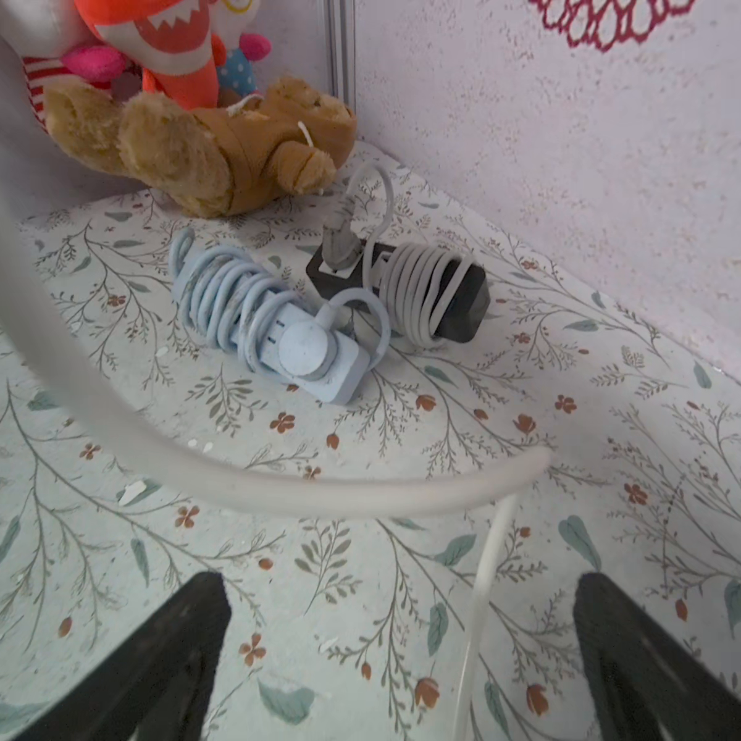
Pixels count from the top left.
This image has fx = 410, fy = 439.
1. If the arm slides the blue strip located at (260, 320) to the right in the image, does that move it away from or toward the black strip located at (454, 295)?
toward
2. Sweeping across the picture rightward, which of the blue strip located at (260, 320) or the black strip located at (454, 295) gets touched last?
the black strip
